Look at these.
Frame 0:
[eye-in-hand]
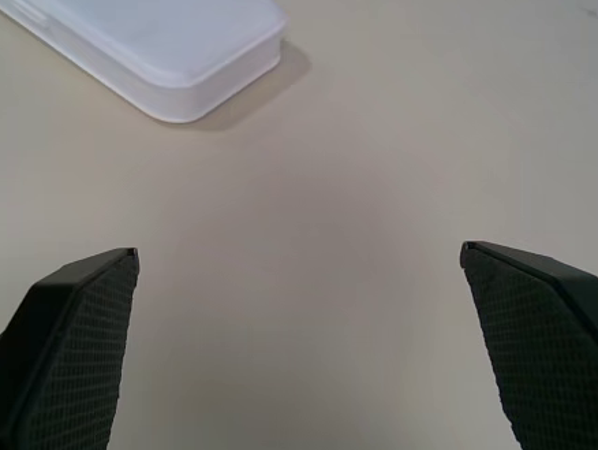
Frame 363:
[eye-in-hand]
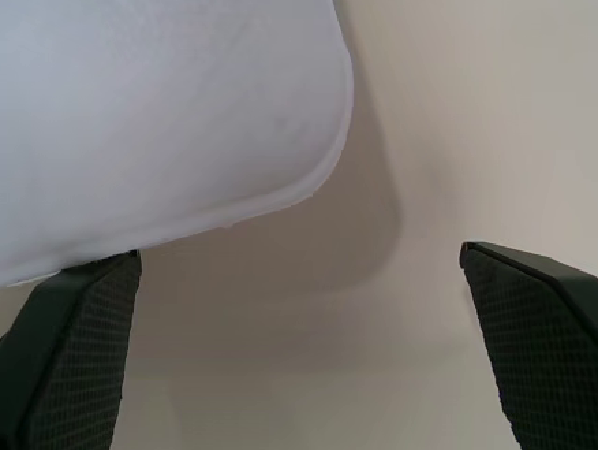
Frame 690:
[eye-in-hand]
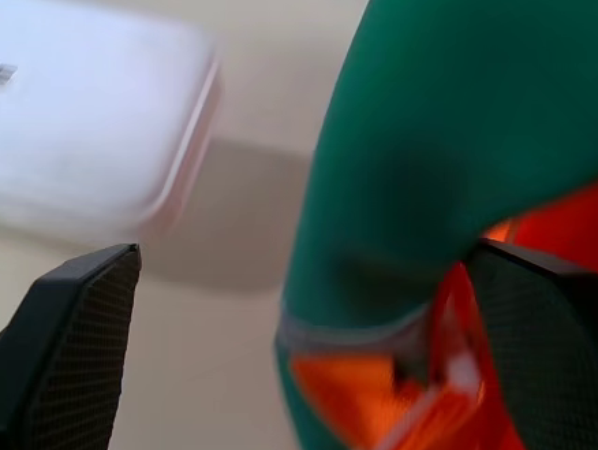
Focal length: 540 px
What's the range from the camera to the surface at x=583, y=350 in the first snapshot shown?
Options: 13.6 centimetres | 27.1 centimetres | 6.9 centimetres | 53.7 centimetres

6.9 centimetres

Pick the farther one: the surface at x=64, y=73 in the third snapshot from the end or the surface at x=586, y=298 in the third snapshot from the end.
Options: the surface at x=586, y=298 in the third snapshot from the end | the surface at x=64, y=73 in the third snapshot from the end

the surface at x=64, y=73 in the third snapshot from the end

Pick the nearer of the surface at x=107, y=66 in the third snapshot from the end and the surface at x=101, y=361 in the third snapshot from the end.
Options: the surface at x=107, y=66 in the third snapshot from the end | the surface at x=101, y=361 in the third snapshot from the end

the surface at x=101, y=361 in the third snapshot from the end

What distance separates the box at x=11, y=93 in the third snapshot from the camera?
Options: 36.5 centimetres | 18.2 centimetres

18.2 centimetres

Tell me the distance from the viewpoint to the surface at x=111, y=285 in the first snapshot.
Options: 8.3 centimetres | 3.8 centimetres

8.3 centimetres

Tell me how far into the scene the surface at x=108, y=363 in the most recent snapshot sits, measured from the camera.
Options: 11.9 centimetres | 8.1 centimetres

8.1 centimetres

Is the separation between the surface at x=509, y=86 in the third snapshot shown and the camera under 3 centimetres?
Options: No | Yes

No

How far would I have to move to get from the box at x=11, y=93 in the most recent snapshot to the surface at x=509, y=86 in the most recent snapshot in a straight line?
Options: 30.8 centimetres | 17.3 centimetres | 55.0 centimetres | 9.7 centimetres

17.3 centimetres

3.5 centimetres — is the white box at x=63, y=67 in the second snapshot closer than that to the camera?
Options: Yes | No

No

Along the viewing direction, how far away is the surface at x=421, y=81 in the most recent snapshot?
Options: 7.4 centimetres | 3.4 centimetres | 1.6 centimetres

7.4 centimetres

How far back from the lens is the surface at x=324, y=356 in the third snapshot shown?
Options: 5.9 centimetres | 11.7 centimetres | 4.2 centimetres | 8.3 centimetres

11.7 centimetres

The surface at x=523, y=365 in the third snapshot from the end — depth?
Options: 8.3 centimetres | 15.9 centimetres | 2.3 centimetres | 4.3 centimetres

8.3 centimetres

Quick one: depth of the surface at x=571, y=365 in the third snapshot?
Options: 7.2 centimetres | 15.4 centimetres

7.2 centimetres

